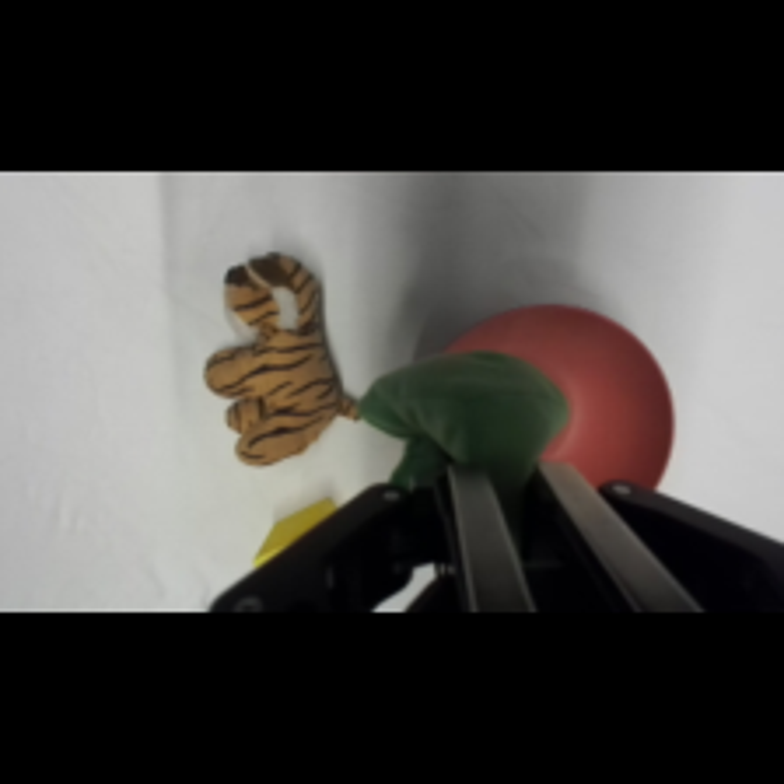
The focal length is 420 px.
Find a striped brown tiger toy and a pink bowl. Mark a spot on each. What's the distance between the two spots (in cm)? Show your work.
Striped brown tiger toy: pixel (278, 362), depth ≈ 26.8 cm
Pink bowl: pixel (614, 383), depth ≈ 29.1 cm
Offset across the image ≈ 22.5 cm
Depth offset = 29.1 - 26.8 = 2.3 cm
Straight-line distance = √(offset across the image² + depth offset²) = √(22.5² + 2.3²) = 22.6 cm
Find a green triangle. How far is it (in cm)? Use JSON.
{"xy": [463, 411], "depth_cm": 13.0}
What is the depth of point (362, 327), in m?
0.318
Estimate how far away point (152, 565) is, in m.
0.365
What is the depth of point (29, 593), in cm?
37.3
